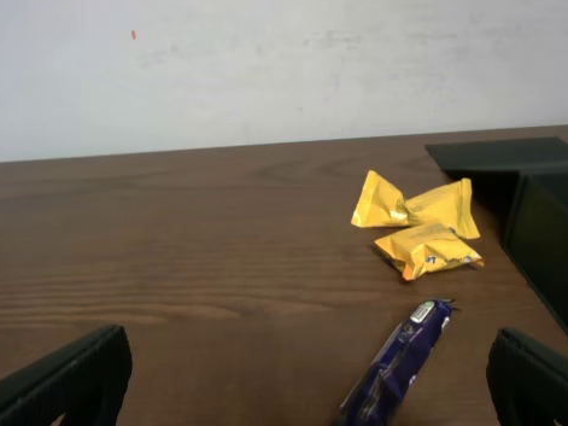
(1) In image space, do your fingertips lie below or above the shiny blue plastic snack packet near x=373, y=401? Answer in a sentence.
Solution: In the photo, the fingertips are above the shiny blue plastic snack packet near x=373, y=401.
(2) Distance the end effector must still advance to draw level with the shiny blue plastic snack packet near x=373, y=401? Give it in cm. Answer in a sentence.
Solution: In the gripper's forward direction, the gap from the tips to the shiny blue plastic snack packet near x=373, y=401 measures 8.5 cm.
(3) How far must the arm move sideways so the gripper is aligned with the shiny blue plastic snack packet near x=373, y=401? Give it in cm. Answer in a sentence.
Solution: The sideways correction needed to align the end effector with the shiny blue plastic snack packet near x=373, y=401 is 4.0 cm to the right.
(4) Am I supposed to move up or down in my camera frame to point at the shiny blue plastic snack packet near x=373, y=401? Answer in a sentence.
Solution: For the fingers to point right at the shiny blue plastic snack packet near x=373, y=401, the wrist-cam view says move down.
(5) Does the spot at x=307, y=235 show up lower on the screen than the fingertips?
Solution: No.
